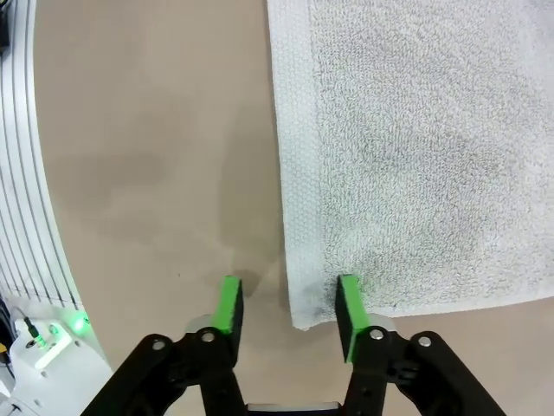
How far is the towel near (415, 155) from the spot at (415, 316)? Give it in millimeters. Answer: 87
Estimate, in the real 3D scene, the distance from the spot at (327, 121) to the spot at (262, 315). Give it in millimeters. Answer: 104
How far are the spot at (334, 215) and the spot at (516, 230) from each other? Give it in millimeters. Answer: 99
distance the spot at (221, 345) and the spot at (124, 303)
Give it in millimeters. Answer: 112
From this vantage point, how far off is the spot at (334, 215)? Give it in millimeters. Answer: 140
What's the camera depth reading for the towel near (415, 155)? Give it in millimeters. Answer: 126
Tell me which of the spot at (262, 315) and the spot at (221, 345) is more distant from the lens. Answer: spot at (262, 315)
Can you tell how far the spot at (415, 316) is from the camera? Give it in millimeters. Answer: 154
